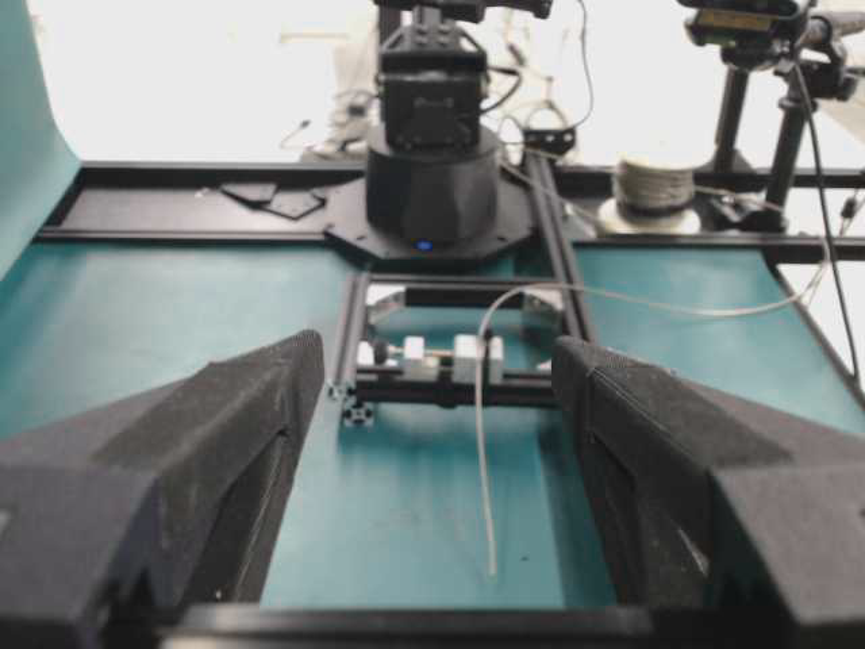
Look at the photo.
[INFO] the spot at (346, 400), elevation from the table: 1.5 cm
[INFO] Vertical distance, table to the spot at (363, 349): 3.7 cm
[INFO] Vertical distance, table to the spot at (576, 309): 2.9 cm
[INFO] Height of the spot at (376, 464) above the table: 0.0 cm
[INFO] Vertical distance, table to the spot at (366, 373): 3.3 cm
